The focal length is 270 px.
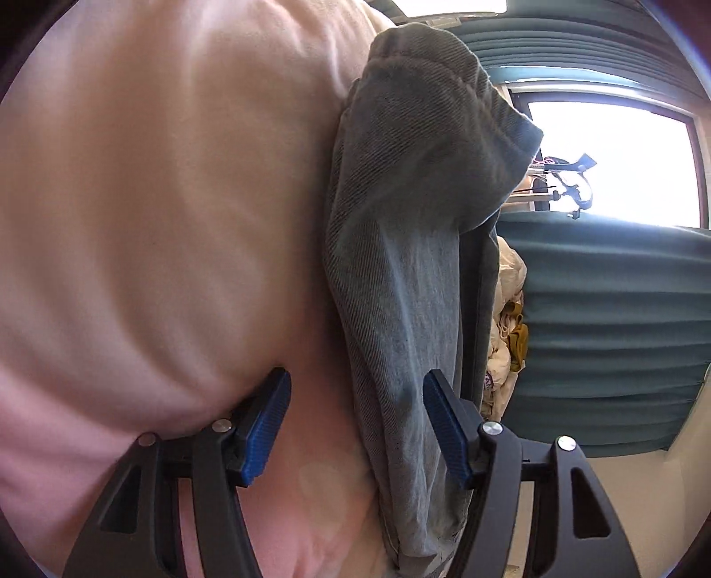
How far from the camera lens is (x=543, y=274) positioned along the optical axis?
3.661 feet

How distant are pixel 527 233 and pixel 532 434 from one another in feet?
4.749

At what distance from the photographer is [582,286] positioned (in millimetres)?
1016

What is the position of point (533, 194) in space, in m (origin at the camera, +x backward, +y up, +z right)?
(-0.827, 0.424, 0.692)

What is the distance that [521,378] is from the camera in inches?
55.55

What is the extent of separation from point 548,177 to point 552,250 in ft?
1.231

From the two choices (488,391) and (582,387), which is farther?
(582,387)

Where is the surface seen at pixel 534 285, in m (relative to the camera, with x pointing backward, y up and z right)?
(-1.169, 0.091, 0.914)

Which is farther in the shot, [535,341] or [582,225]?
[535,341]

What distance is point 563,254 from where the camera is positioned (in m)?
1.010

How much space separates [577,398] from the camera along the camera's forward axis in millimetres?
1224

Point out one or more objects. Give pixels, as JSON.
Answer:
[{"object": "jeans", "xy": [409, 249]}]

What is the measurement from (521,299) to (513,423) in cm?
104.2

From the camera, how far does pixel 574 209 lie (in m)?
0.713

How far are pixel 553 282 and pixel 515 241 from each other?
29.5 cm

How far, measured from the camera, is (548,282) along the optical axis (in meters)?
1.120

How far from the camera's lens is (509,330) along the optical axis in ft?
3.253
